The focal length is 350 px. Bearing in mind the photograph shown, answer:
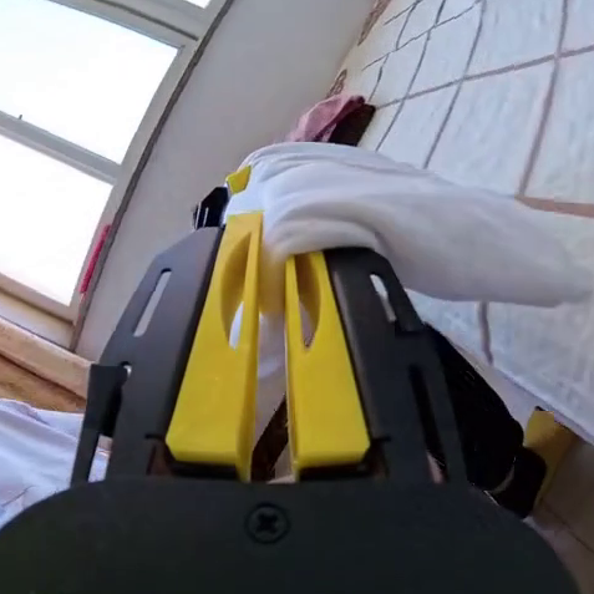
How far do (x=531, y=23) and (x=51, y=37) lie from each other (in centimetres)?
152.8

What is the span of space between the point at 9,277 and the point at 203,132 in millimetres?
954

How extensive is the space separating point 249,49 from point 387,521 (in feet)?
4.078

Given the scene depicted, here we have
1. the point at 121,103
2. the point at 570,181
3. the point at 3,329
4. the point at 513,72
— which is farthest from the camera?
the point at 121,103

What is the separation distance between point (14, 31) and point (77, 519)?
1.722m

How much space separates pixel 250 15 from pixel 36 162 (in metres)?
0.954

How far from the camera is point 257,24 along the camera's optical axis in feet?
3.058

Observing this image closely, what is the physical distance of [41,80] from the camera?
0.934 meters

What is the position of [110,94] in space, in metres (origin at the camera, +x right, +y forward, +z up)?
(-0.682, 1.023, 0.735)

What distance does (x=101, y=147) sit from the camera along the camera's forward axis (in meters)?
1.066

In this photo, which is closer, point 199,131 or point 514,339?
point 514,339

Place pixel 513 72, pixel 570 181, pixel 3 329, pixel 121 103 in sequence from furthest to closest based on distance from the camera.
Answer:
pixel 121 103
pixel 3 329
pixel 513 72
pixel 570 181

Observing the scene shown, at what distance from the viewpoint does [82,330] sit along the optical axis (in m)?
1.075

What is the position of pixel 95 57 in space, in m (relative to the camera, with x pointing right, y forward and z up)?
(-0.749, 0.967, 0.880)

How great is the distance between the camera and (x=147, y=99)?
3.488 feet

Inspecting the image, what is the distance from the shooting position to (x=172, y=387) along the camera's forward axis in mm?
69

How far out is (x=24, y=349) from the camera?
2.922 feet

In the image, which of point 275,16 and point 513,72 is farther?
point 275,16

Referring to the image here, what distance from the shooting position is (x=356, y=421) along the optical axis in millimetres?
68

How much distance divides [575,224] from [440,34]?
49.8 centimetres

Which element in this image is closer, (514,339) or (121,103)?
(514,339)

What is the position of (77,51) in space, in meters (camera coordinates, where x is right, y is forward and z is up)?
(-0.822, 0.940, 0.911)

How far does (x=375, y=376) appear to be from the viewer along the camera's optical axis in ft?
0.243
